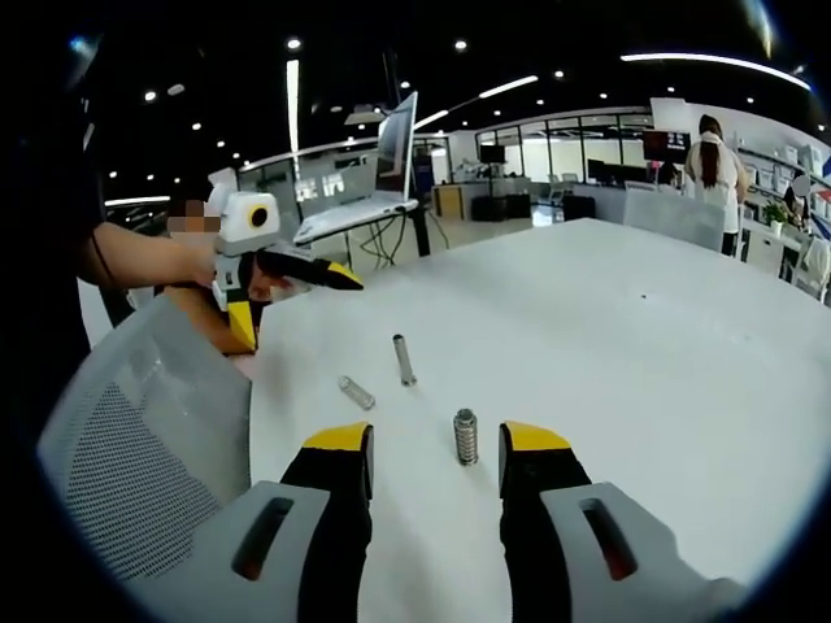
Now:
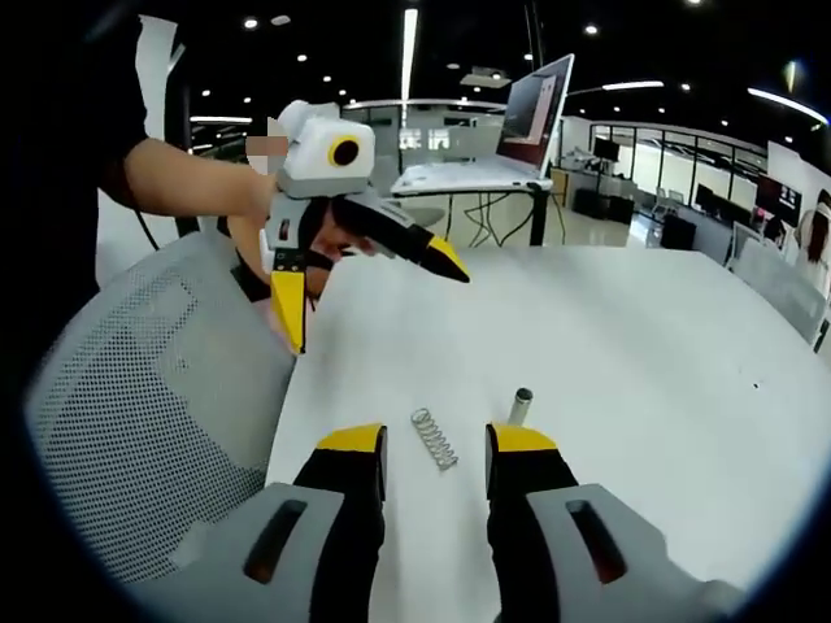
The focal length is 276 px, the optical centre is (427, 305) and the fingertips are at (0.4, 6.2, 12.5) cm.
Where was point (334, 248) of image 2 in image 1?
[264, 292]
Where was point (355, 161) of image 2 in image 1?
[266, 222]
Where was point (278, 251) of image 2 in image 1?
[228, 292]
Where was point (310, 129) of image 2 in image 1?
[232, 204]
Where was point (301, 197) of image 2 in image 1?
[235, 255]
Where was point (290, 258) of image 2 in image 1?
[238, 296]
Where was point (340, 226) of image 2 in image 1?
[266, 273]
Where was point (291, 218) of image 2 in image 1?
[231, 270]
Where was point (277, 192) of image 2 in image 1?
[216, 254]
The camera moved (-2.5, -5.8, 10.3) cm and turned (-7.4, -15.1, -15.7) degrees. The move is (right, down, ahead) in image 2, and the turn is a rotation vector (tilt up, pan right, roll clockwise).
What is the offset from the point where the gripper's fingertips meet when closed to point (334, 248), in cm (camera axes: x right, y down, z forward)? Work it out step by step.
Same point in image 1: (264, 292)
Lens distortion: too large to triangulate
Estimated depth ≈ 27.3 cm
Right of the camera ≈ -9.8 cm
Down from the camera ≈ -6.0 cm
Offset = (right, down, depth) − fingertips = (-9.8, -6.0, 27.3) − (0.4, 6.2, 12.5) = (-10.2, -12.2, 14.8) cm
Is that point where the fingertips would close? no
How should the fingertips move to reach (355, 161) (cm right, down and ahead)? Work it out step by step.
Same point in image 1: (266, 222)
Lens distortion: too large to triangulate
Estimated depth ≈ 19.1 cm
Right of the camera ≈ -5.7 cm
Down from the camera ≈ -11.4 cm
Offset = (right, down, depth) − fingertips = (-5.7, -11.4, 19.1) − (0.4, 6.2, 12.5) = (-6.1, -17.6, 6.6) cm
Is that point where the fingertips would close? no
